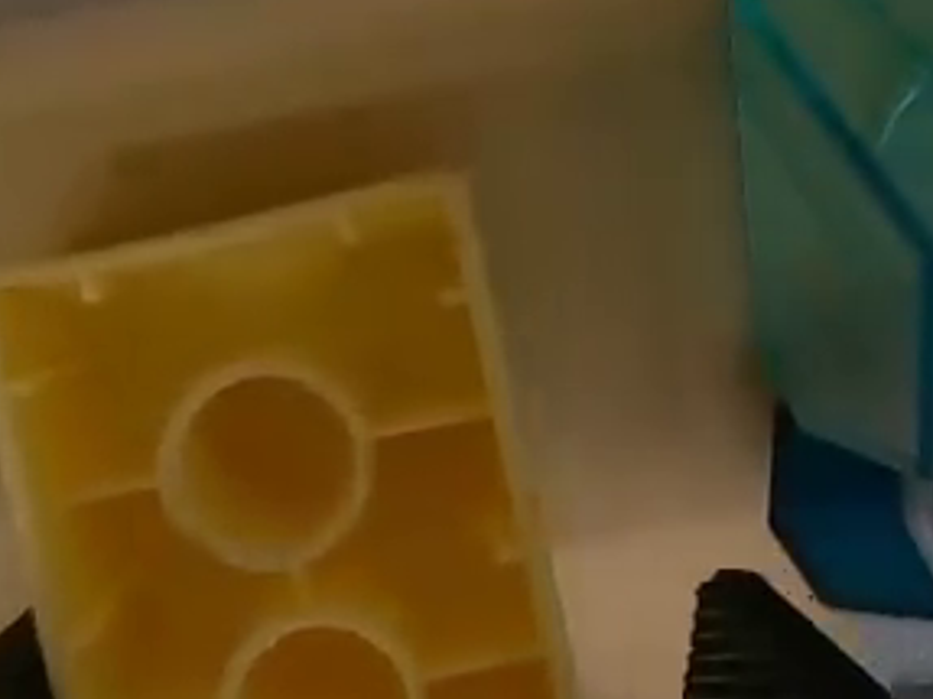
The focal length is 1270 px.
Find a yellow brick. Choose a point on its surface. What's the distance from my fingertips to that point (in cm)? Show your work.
Where the fingertips would meet: pixel (405, 651), depth ≈ 9.5 cm
Yellow brick: pixel (277, 619), depth ≈ 7.9 cm
Ahead = object depth - fingertip depth = 7.9 - 9.5 = -1.6 cm
Right of the fingertips ≈ -0.8 cm
Down from the fingertips ≈ -0.8 cm
Straight-line distance = sqrt(ahead^2 + right^2 + down^2) = sqrt((-1.6)^2 + (-0.8)^2 + (-0.8)^2) = 2.0 cm
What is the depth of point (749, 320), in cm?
9.8
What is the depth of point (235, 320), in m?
0.081
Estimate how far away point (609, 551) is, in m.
0.113
